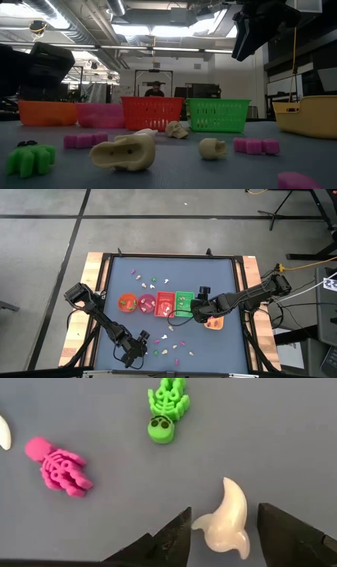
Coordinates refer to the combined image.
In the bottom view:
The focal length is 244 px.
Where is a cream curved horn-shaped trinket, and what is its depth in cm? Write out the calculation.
Location: (225, 519)
Endpoints: (213, 550), (246, 501)
Size in pixels = sqrt((246 - 213)^2 + (550 - 501)^2) = 59 px
Real size: about 2.4 cm
Depth = focal length * real size / size in pixels = 244 * 2.4 / 59 = 9.9 cm
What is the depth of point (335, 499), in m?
0.107
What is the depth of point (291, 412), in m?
0.118
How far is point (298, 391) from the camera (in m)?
0.120
